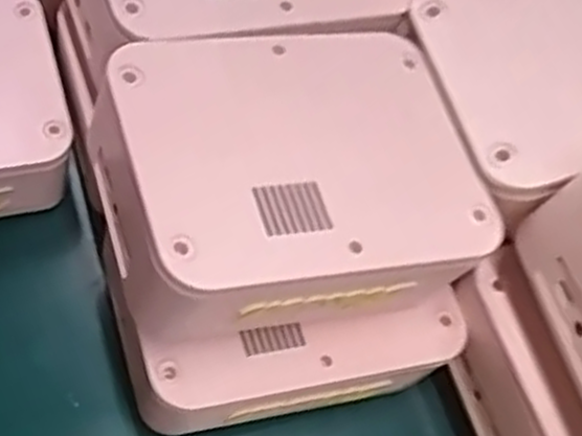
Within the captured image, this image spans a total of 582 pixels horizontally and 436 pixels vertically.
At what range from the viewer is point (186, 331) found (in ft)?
0.922

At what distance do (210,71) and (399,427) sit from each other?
6.85 inches

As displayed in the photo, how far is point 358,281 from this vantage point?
0.928 ft

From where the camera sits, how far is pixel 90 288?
375 mm

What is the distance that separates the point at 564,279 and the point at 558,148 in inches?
1.82

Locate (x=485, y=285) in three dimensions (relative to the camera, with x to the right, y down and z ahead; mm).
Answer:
(70, 27, 332)

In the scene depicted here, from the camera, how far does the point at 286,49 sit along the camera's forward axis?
31.4cm

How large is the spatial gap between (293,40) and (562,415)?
0.543 ft

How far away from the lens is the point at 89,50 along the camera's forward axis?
0.331 metres

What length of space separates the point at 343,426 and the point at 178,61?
17.3 centimetres

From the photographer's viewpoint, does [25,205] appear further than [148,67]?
Yes

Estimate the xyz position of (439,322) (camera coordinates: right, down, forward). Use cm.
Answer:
(5.5, 4.2, 33.9)

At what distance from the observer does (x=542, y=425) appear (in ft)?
1.027

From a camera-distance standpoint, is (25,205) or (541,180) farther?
(25,205)

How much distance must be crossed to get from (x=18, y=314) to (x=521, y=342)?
214mm

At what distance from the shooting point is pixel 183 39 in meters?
0.303

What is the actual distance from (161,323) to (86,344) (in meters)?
0.103

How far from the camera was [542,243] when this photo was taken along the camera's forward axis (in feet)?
1.008

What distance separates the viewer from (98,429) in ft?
1.143

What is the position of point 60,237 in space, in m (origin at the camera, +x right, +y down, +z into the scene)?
(-0.111, 0.009, 0.383)
